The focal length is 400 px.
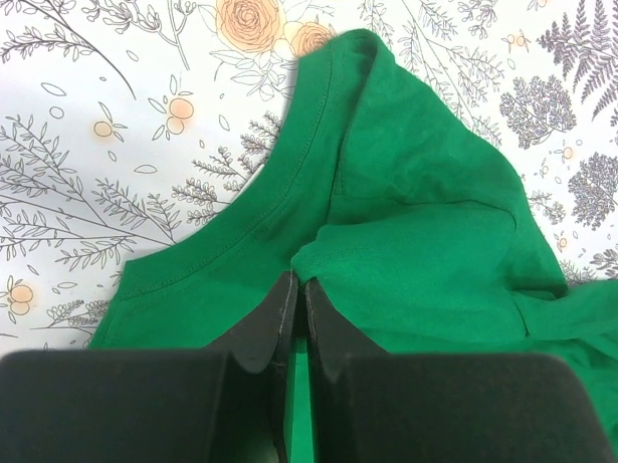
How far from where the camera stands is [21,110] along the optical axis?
193mm

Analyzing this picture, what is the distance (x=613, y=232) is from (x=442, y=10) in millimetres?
241

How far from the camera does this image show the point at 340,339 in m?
0.085

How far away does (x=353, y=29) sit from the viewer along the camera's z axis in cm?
24.2

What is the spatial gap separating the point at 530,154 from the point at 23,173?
1.084 ft

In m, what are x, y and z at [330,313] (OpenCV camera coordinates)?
(0.005, 0.021, 0.102)

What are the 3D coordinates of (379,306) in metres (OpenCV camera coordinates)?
(0.043, 0.046, 0.240)

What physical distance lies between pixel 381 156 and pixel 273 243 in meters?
0.087

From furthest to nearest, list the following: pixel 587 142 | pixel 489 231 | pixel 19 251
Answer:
pixel 587 142
pixel 489 231
pixel 19 251

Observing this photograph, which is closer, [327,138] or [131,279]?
[131,279]

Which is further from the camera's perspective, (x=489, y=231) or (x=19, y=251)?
(x=489, y=231)

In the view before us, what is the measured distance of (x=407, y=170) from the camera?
258mm

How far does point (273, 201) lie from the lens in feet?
0.770

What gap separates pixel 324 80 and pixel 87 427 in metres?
0.230

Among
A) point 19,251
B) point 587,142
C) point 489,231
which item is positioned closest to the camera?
point 19,251

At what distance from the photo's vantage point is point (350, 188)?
250 millimetres

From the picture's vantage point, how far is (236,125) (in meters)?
0.228

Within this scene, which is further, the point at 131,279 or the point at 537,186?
the point at 537,186

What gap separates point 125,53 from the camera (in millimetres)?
205

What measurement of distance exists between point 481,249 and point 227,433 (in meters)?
0.242

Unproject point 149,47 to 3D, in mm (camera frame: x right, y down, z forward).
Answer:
(-85, -98, 208)

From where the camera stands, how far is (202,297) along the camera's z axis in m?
0.230

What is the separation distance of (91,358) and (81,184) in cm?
20.4
